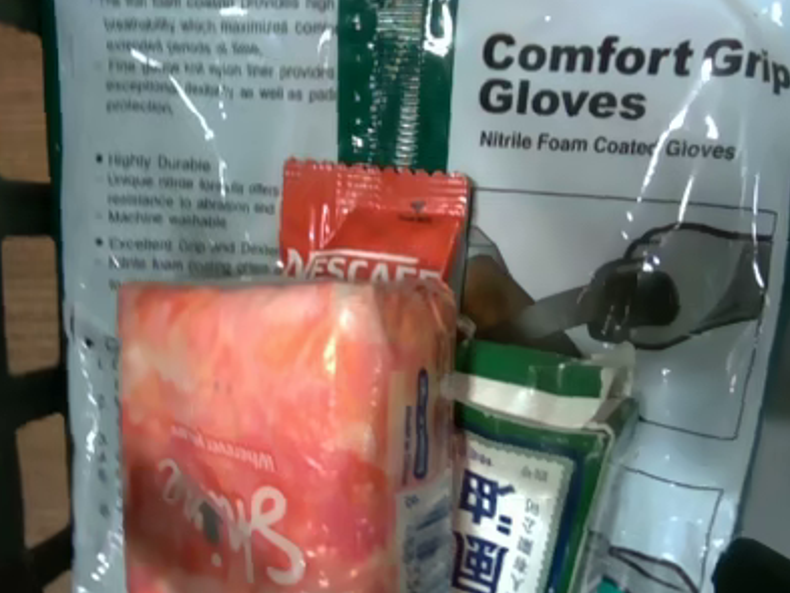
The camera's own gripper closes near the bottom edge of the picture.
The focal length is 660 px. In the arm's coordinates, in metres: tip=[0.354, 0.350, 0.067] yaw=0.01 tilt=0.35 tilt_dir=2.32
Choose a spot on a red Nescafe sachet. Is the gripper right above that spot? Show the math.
Red Nescafe sachet: pixel (370, 224)
Where the gripper would land: (375, 579)
Offset right in the picture ≈ -0.009 m
Offset up in the picture ≈ 0.050 m
Picture right, in the arm's axes = (cos(yaw), sin(yaw)) = (cos(0.01), sin(0.01)) = (1.000, 0.010)
Picture up, in the arm's axes = (-sin(yaw), cos(yaw)) = (-0.010, 1.000)
Move = offset right · picture right + offset up · picture up = -0.009 · (1.000, 0.010) + 0.050 · (-0.010, 1.000) = (-0.009, 0.050) m
New position = tip + move = (0.354, 0.350) + (-0.009, 0.050) = (0.345, 0.400) m
Length of the move = √((-0.009)² + 0.050²) = 0.051 m
Lined up (within 0.02 m)? 0.051 ≥ 0.02, so no
